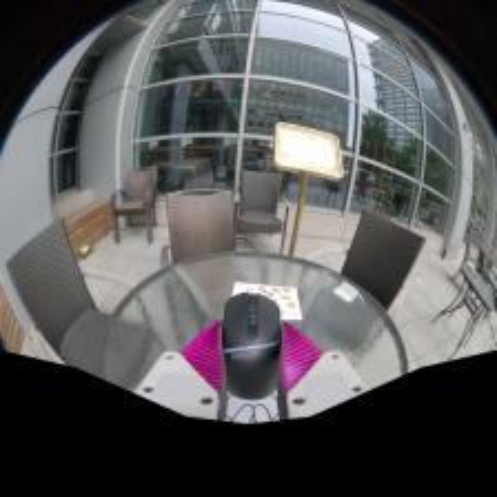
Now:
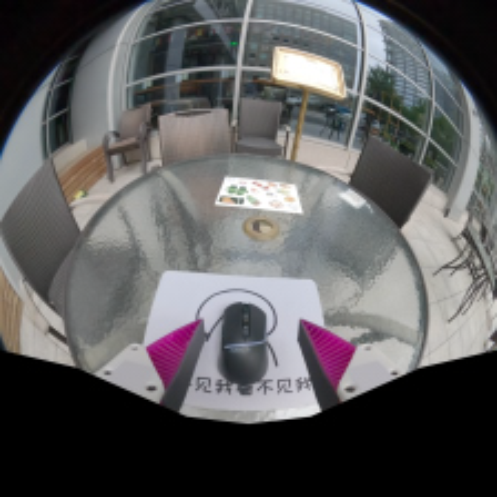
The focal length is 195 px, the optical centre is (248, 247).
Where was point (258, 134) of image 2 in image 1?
[259, 207]
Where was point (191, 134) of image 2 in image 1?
[198, 215]
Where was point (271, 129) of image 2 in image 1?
[272, 202]
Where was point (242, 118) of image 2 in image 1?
[245, 192]
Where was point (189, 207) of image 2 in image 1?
[206, 313]
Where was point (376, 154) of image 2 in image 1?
[370, 228]
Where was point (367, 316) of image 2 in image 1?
hidden
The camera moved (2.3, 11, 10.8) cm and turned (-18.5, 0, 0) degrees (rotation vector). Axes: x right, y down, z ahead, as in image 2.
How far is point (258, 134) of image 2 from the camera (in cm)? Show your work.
Same point in image 1: (259, 207)
Lens distortion: too large to triangulate
Estimated depth ≈ 218.9 cm
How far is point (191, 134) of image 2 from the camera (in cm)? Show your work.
Same point in image 1: (198, 215)
Lens distortion: too large to triangulate
Estimated depth ≈ 110.1 cm
